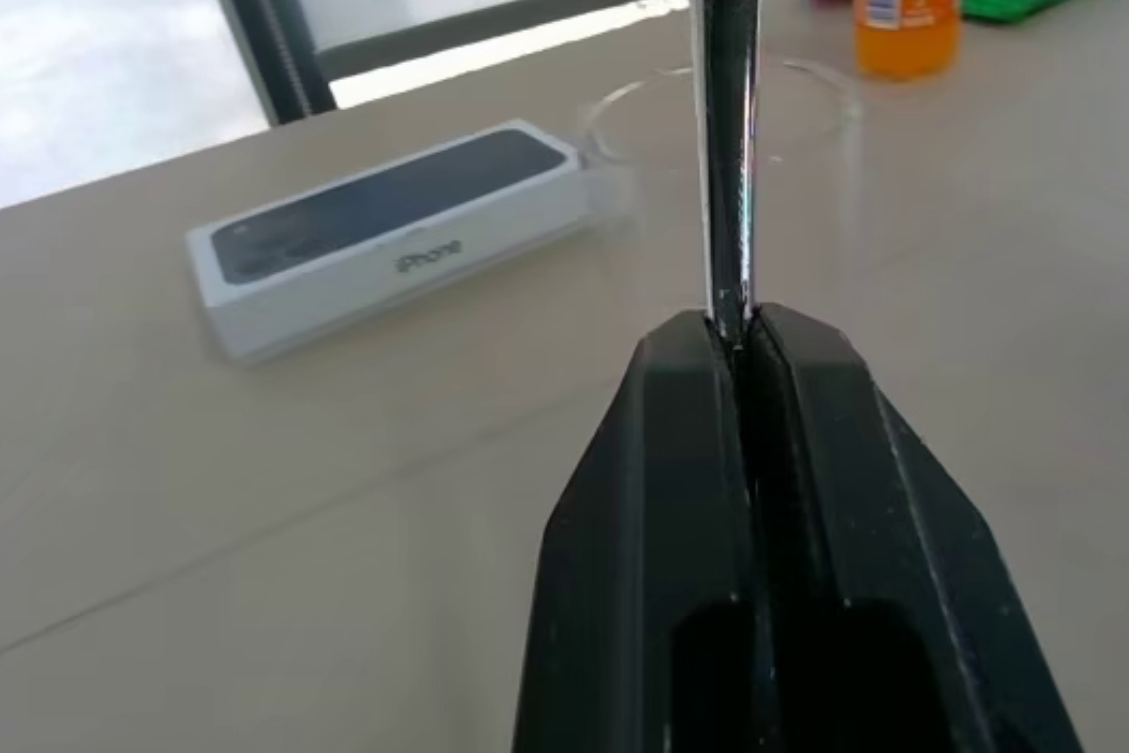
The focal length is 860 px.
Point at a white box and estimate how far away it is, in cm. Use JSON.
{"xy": [299, 267], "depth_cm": 34.7}
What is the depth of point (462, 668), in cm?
21.3
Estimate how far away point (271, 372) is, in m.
0.339
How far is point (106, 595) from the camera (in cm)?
25.0
